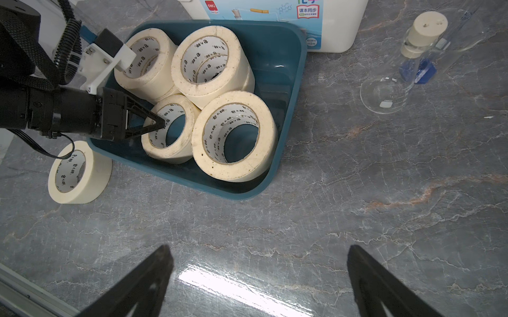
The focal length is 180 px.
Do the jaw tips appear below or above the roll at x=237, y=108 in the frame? Below
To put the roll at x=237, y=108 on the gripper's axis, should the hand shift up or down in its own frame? Up
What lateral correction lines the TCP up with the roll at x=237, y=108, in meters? Left: 0.03m
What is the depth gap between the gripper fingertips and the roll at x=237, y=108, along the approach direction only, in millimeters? 189mm
